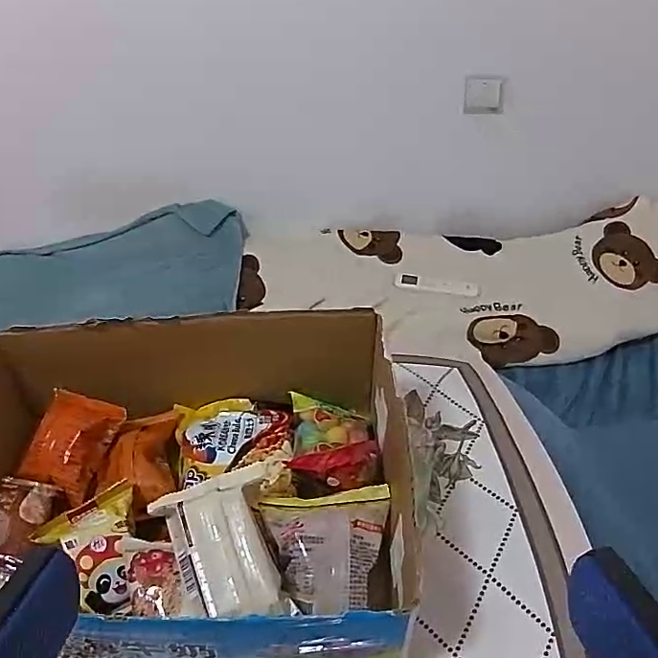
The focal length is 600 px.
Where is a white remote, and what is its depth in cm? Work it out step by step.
Position in the image: (414, 282)
Endpoints: (396, 279), (479, 292)
Span in pixels = √((479 - 396)² + (292 - 279)²) = 84 px
Real span ≈ 17.6 cm
Depth = focal length × real span / span in pixels = 600 × 17.6 / 84 = 125.7 cm
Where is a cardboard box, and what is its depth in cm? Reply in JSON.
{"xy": [143, 364], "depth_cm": 50.6}
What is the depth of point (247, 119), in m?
1.124
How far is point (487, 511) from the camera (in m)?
0.463
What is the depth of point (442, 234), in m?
1.308
